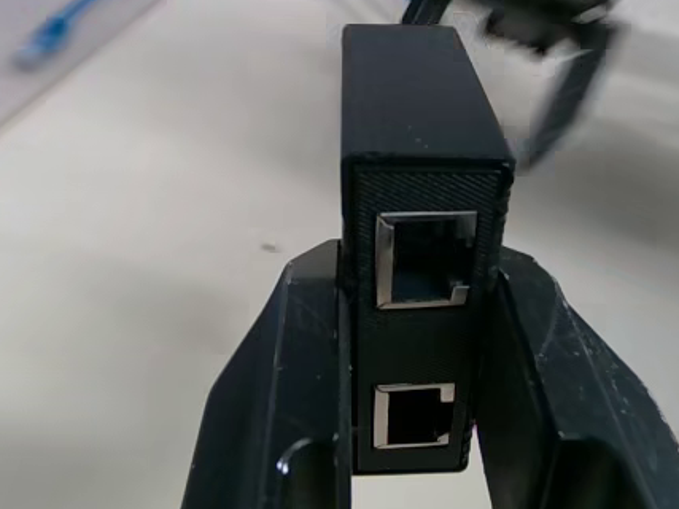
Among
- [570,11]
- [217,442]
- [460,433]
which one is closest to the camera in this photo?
[217,442]

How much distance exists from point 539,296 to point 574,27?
200 millimetres

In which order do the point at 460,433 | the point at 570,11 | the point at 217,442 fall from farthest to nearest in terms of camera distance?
the point at 570,11 → the point at 460,433 → the point at 217,442

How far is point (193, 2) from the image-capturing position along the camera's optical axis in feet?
1.115

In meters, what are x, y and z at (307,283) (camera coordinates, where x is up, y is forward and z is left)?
(-0.004, 0.079, 0.004)

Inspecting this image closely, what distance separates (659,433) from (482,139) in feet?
0.118

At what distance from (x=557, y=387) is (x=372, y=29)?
2.37 inches

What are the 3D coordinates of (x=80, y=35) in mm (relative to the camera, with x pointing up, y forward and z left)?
(105, 298, 125)

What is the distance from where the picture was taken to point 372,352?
0.081 meters

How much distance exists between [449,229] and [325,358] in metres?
0.021

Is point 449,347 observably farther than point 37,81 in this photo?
No

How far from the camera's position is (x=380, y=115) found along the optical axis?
2.95 inches

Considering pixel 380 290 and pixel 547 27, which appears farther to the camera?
pixel 547 27

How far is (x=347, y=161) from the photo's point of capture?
0.069m

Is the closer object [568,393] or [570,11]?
[568,393]

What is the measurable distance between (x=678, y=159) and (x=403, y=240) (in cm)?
30.2

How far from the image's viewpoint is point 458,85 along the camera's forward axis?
0.081 m

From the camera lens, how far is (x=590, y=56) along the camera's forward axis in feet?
0.772

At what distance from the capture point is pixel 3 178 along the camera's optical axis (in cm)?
23.0

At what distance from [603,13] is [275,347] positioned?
22.6 centimetres

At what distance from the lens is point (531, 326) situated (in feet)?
0.232

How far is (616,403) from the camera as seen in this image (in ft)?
0.206

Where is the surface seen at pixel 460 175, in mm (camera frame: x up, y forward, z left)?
(9, 70, -14)
